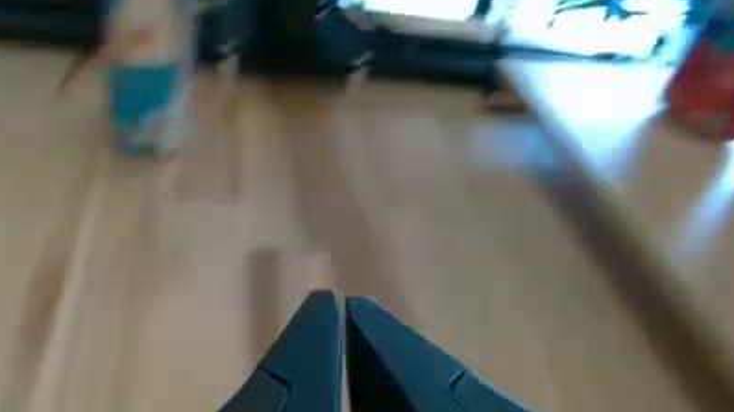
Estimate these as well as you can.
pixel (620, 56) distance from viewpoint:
0.619 meters
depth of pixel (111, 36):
0.321 meters
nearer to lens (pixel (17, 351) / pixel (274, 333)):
pixel (17, 351)
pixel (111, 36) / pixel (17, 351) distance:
0.178 meters
